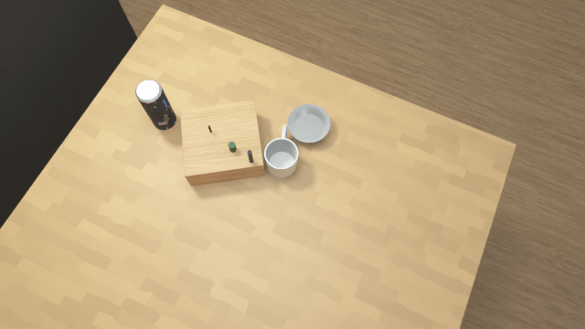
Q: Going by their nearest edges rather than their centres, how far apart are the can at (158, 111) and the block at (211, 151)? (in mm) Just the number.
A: 23
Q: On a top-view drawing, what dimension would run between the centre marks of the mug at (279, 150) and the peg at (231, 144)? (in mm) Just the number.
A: 100
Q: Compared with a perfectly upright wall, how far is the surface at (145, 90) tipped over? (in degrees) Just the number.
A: 90
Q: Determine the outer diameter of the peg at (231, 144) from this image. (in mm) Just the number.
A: 15
